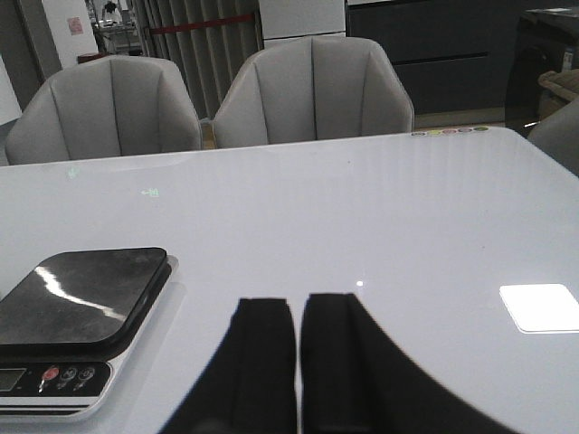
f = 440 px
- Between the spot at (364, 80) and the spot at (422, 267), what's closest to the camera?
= spot at (422, 267)
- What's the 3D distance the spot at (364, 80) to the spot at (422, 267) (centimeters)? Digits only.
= 72.1
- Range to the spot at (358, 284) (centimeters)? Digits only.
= 43.5
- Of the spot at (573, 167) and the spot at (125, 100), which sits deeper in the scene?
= spot at (125, 100)
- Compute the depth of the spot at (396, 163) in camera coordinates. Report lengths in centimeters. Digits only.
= 71.3
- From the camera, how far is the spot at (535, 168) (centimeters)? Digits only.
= 63.6
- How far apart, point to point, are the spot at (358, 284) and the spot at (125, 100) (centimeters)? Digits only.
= 96.0
